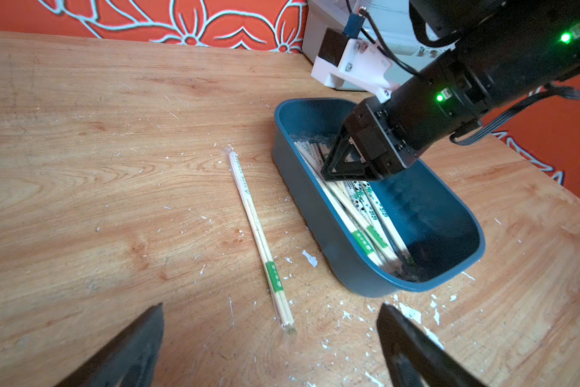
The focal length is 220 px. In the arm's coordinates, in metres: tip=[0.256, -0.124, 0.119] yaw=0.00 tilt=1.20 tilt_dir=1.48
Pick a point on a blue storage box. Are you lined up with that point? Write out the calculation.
Blue storage box: pixel (436, 225)
Spot straight below the gripper: (239, 353)
Offset right in the image ≈ 0.224 m
Offset up in the image ≈ 0.120 m
Image right, in the arm's axes = (cos(yaw), sin(yaw)) = (cos(0.00), sin(0.00)) = (1.000, 0.000)
Image up, in the arm's axes = (-sin(yaw), cos(yaw)) = (0.000, 1.000)
Move = offset right · image right + offset up · image up = 0.224 · (1.000, 0.000) + 0.120 · (0.000, 1.000) = (0.224, 0.120) m
New position = tip + move = (0.256, -0.124) + (0.224, 0.120) = (0.480, -0.004) m
Length of the move = √(0.224² + 0.120²) = 0.254 m
Lined up (within 0.02 m)? 0.254 ≥ 0.02, so no
